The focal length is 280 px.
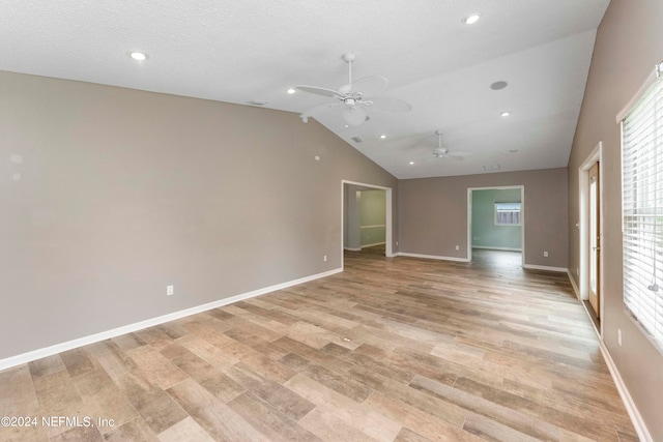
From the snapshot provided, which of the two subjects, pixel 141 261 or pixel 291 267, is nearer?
pixel 141 261

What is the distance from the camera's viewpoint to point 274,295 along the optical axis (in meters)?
4.70

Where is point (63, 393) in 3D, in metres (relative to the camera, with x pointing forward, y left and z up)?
(2.21, 2.11, -1.36)

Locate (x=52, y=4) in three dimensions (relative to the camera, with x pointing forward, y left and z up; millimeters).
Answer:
(1883, 1873, 1452)

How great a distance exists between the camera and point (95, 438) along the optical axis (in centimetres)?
175

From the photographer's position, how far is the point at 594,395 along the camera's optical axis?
209cm

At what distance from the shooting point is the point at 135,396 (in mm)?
2141

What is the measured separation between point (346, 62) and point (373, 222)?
840 centimetres

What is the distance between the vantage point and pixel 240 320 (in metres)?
3.63

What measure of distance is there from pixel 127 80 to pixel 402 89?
137 inches

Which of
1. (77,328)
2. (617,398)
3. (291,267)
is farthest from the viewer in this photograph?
(291,267)

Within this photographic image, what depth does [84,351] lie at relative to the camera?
2.87m

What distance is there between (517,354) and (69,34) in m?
4.76

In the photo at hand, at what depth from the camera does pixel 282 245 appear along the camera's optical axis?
5.11 m

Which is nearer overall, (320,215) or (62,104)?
(62,104)

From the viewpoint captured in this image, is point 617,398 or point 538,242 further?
point 538,242

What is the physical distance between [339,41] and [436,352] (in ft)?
10.4

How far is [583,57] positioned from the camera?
327cm

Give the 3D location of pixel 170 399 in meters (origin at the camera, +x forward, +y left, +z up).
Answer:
(2.11, 1.21, -1.34)

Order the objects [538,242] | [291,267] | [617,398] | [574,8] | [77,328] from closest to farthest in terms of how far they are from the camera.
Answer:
[617,398] < [574,8] < [77,328] < [291,267] < [538,242]

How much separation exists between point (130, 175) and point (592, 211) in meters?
6.17

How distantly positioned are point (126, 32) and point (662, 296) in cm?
394

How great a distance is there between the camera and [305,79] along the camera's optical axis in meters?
3.51
